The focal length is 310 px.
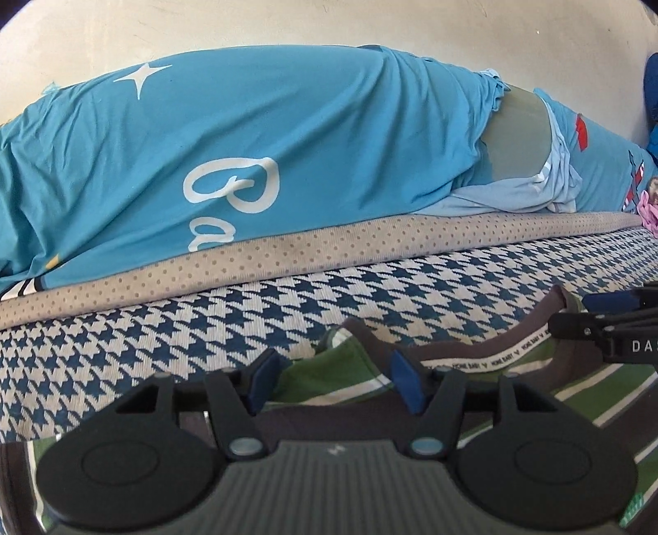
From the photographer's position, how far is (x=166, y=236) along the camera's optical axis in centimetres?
21.0

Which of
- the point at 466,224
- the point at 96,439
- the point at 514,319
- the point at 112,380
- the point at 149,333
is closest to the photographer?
the point at 96,439

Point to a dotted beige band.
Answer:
[329, 246]

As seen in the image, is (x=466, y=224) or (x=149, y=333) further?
(x=466, y=224)

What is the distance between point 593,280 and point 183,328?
382mm

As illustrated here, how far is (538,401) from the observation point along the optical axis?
7.5cm

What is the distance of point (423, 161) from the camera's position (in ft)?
0.841

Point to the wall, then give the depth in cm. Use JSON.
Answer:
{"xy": [329, 24], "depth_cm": 24.0}

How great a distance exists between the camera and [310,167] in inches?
9.12

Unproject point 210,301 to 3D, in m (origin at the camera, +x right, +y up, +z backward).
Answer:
(-0.089, -0.012, -0.206)

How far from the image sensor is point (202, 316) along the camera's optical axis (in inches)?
7.63

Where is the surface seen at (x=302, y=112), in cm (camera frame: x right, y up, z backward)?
(-2.7, 13.4, -21.3)

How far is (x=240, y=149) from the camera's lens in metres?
0.211

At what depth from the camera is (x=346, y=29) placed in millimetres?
247

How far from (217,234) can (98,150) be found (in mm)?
129

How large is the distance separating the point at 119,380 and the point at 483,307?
0.253m

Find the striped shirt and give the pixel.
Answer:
(595,394)

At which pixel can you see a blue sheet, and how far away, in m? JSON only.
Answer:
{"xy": [246, 144], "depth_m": 0.211}

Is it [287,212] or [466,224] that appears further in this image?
[466,224]

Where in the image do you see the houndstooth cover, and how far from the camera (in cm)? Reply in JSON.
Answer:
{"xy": [164, 341], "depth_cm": 17.3}

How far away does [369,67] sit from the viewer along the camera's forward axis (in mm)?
216

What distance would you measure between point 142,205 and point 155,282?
0.062 m
